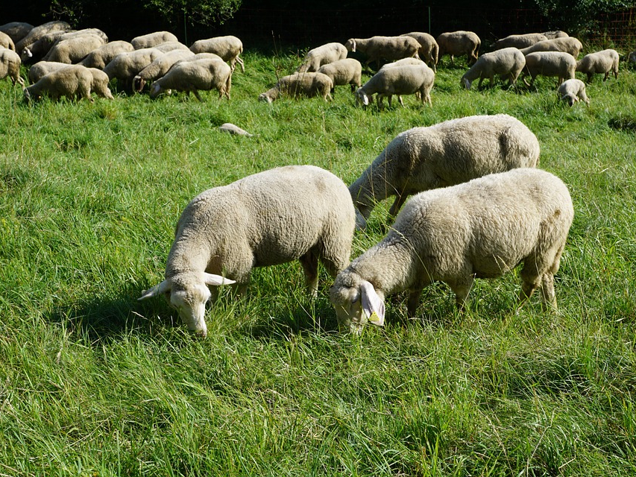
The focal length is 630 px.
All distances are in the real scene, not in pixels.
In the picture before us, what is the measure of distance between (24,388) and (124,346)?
0.59m

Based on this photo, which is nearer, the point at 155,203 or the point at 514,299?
the point at 514,299

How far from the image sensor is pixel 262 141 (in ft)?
29.6

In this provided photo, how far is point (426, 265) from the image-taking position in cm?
413

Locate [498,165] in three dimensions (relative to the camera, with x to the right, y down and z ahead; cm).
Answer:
(178, -72, 623)

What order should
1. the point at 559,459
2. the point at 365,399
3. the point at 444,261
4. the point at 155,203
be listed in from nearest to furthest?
1. the point at 559,459
2. the point at 365,399
3. the point at 444,261
4. the point at 155,203

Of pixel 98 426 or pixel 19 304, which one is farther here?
pixel 19 304

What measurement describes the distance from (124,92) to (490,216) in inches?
421

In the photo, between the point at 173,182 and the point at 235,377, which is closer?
the point at 235,377

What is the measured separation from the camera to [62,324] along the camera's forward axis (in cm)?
410

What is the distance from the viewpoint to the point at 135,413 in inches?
128

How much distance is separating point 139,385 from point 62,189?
3.64 meters

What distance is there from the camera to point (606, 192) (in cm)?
629

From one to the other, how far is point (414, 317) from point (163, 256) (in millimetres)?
2108

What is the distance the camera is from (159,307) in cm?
429

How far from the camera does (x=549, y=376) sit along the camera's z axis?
133 inches

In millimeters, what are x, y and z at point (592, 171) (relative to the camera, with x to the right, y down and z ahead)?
(2967, -722, 6855)

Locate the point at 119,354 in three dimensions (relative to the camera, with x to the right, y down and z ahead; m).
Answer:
(-1.18, 0.69, 3.75)

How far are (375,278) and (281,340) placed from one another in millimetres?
717

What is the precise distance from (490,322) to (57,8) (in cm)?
1921

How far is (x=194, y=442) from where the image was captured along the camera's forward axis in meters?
2.94

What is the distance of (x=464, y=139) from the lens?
6.16 m

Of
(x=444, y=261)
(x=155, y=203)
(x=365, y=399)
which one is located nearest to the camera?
(x=365, y=399)
